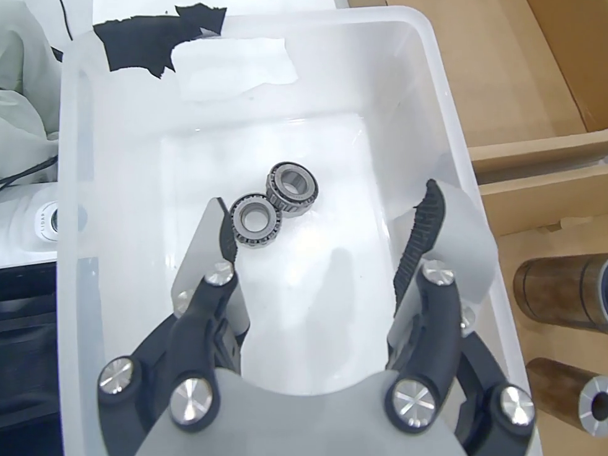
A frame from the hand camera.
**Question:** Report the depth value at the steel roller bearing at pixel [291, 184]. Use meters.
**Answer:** Around 0.224 meters

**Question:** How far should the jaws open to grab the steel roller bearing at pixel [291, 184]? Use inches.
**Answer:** Around 1.4 inches

